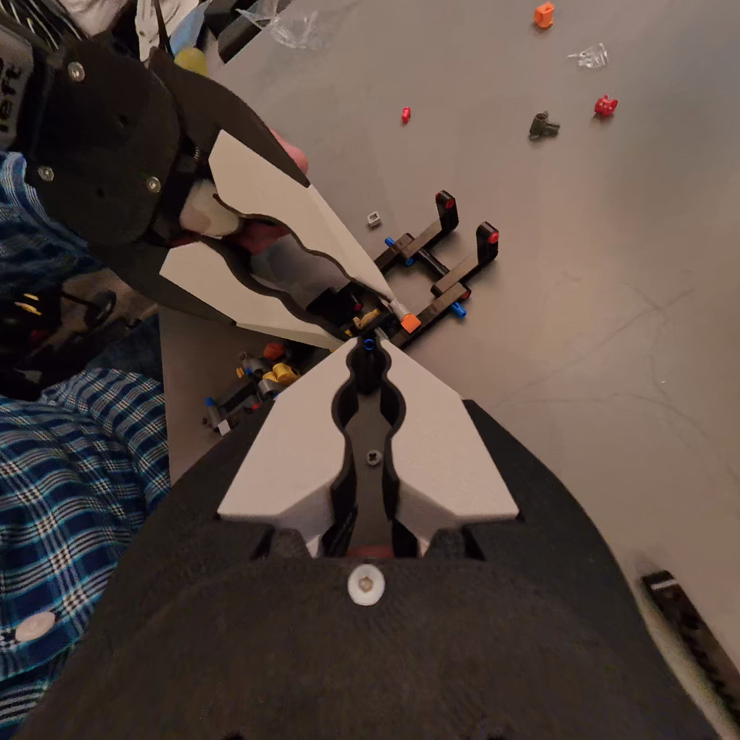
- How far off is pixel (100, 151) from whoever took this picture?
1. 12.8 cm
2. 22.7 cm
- 1
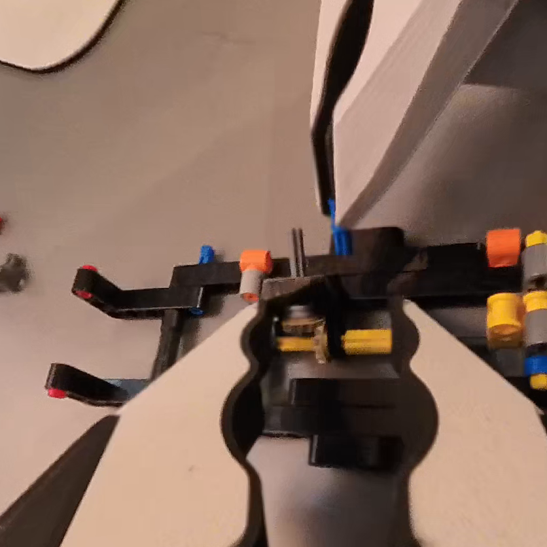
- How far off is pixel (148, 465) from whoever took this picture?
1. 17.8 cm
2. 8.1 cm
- 2
